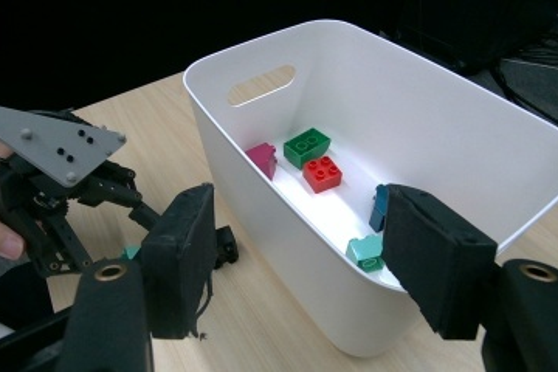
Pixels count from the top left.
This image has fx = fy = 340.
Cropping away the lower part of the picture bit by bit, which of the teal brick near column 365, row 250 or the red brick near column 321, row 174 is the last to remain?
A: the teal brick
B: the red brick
B
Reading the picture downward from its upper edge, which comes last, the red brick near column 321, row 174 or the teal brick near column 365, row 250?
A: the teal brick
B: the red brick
A
